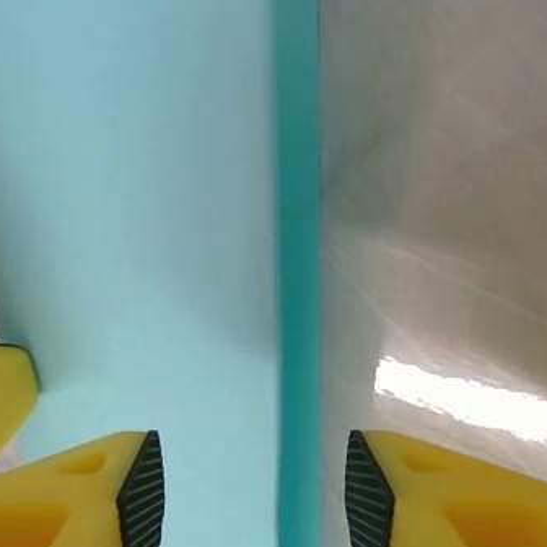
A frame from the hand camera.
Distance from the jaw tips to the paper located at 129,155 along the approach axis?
5.2 cm
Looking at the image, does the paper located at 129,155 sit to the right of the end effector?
no
